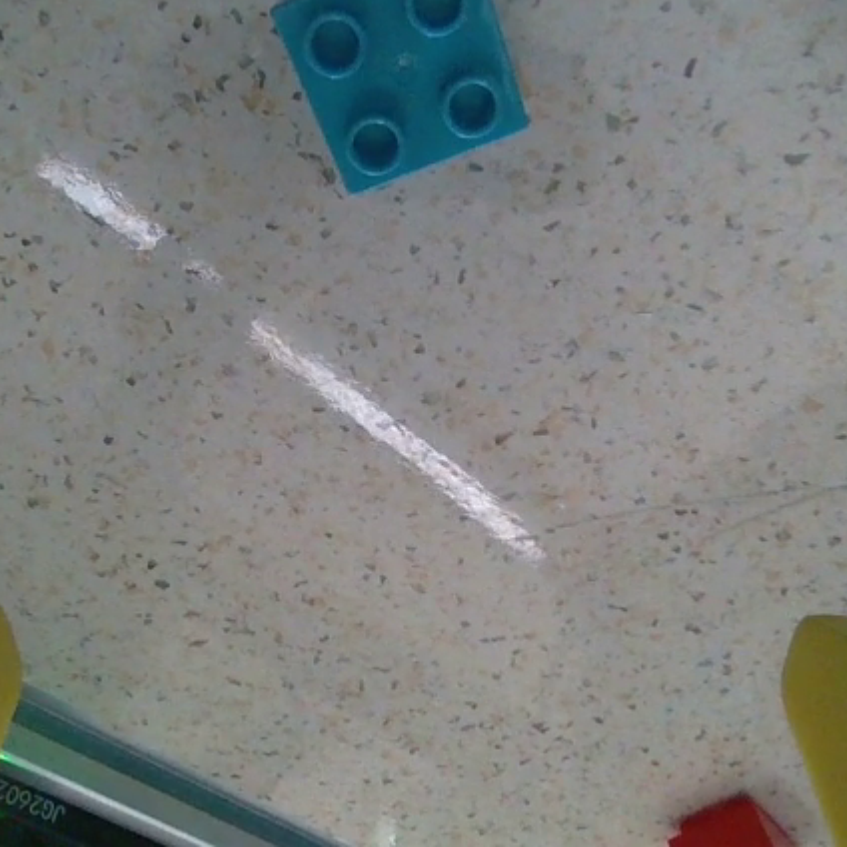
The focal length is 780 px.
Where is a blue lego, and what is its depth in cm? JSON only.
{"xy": [398, 52], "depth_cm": 11.8}
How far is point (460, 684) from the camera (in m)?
0.223
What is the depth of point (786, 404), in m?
0.176
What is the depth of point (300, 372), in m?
0.170
